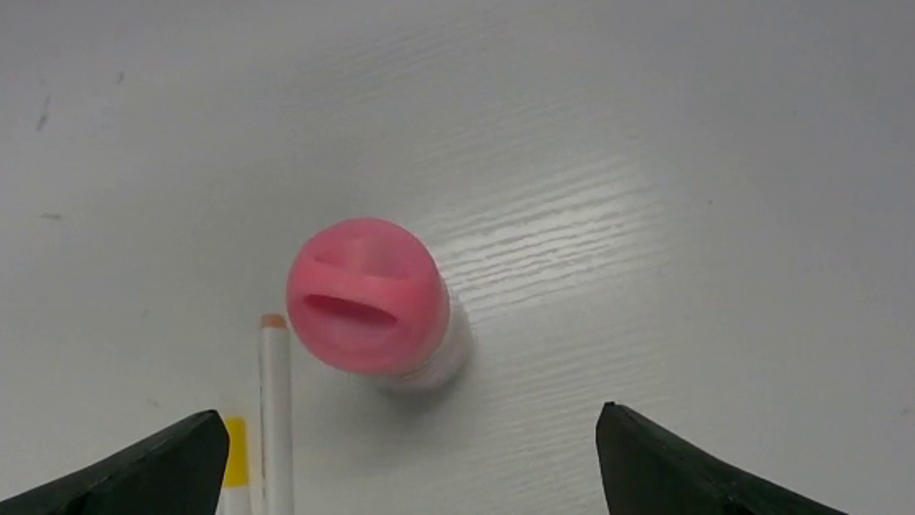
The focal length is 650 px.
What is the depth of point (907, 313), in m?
0.275
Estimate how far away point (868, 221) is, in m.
0.281
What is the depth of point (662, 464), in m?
0.106
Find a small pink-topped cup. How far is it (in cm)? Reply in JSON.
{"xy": [372, 310], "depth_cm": 16.3}
